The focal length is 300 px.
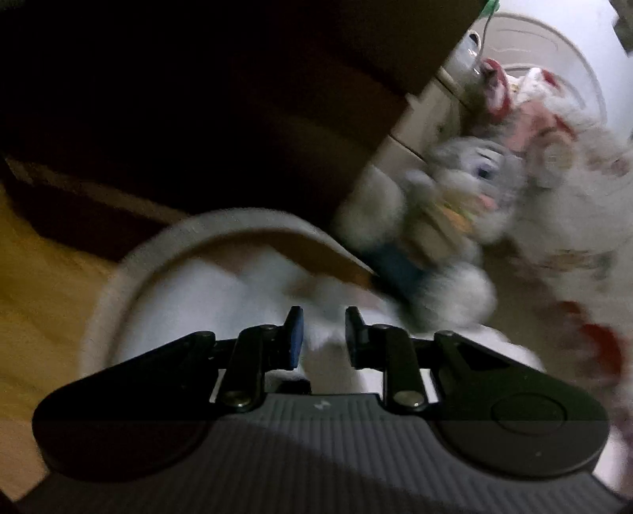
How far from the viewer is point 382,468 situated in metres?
0.04

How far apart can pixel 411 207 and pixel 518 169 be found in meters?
0.23

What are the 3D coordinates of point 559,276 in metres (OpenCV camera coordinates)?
(0.424, 0.047, 0.387)

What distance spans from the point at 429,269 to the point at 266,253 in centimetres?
26.4

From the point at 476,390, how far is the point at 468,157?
492mm

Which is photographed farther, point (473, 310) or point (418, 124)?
point (418, 124)

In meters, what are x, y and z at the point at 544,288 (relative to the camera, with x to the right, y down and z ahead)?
(0.405, 0.068, 0.407)

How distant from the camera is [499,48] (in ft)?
2.01

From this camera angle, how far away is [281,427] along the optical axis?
54mm

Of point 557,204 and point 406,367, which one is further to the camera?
point 557,204

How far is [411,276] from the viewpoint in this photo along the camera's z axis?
433mm

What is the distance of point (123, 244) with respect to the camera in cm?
26.3

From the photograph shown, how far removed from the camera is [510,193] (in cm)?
43.5

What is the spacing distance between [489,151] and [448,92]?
0.14 metres

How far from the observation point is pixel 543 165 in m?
0.43

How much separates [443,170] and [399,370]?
1.496 ft

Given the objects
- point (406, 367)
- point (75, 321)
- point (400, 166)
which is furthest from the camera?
point (400, 166)

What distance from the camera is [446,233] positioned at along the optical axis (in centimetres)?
41.5

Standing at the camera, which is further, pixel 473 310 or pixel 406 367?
pixel 473 310

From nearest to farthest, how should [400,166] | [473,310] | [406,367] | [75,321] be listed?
[406,367], [75,321], [473,310], [400,166]

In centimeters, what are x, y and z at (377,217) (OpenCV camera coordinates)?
(8.5, -4.6, 41.0)

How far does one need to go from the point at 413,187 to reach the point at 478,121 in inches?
9.10

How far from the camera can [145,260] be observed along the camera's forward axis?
0.21m
